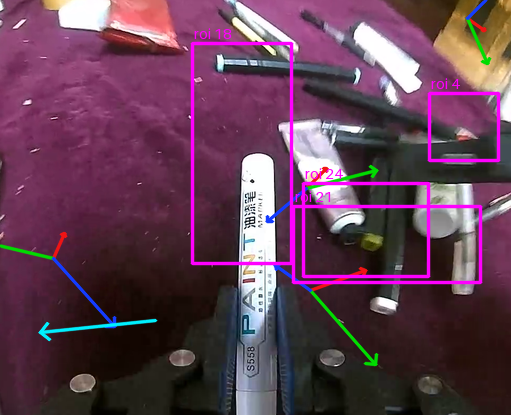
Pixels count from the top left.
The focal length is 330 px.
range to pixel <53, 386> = 124mm
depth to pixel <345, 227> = 190mm
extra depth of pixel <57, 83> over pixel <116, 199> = 50mm
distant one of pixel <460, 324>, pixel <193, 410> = pixel <460, 324>
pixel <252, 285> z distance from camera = 116mm
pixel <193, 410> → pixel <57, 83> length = 293mm
